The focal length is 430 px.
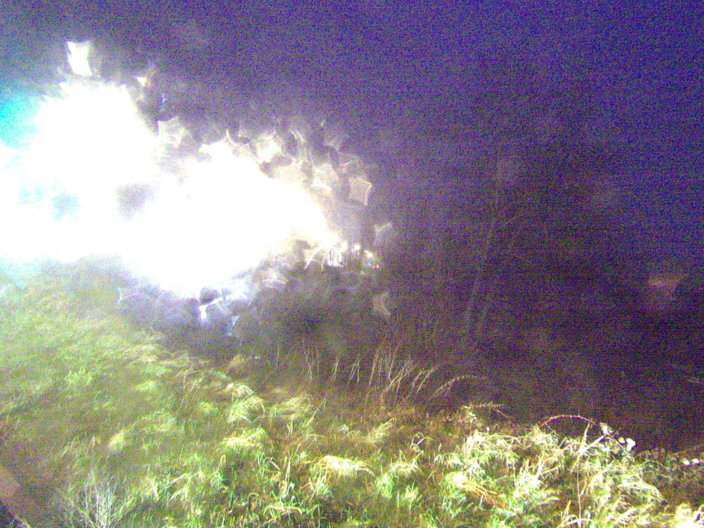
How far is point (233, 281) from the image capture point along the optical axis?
109 ft

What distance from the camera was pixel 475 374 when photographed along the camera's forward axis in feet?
70.0

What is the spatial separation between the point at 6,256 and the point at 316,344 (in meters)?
15.2

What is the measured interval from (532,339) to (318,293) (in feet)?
53.7

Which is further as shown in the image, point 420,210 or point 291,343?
point 420,210

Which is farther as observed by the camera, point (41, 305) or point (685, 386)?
point (685, 386)

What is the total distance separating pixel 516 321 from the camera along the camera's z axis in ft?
90.1

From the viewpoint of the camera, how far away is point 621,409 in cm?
2016

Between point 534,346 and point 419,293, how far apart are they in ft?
25.1

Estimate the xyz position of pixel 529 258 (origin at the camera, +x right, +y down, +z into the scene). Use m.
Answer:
(9.74, -0.28, 23.50)

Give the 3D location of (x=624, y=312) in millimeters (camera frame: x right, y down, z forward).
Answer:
(44742, 7602, 69670)

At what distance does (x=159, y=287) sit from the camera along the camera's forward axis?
67.3ft

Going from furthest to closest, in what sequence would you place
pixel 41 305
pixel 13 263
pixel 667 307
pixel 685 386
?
pixel 667 307 → pixel 685 386 → pixel 13 263 → pixel 41 305

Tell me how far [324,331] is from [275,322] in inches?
167

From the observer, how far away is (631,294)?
102 ft

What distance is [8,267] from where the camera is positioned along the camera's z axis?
12936mm

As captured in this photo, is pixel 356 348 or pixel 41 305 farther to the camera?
pixel 356 348

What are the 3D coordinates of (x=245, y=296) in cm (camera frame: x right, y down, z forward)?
(-759, 227, 3119)

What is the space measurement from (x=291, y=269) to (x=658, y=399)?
2325 cm

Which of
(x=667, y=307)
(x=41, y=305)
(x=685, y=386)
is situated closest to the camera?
(x=41, y=305)

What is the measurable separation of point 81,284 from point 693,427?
2733 centimetres

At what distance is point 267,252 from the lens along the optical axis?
30189 mm

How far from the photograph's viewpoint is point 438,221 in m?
40.2
